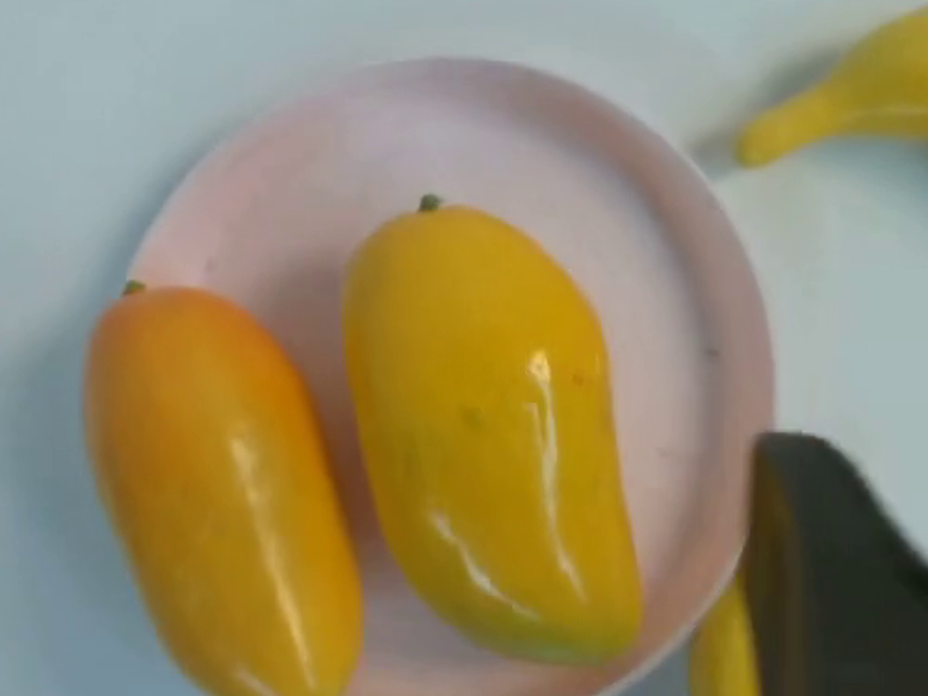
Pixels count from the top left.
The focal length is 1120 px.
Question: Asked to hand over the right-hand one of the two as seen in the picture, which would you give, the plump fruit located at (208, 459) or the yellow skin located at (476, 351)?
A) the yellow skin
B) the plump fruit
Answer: A)

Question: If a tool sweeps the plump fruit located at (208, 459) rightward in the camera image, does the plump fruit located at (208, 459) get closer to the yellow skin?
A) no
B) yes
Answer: B)

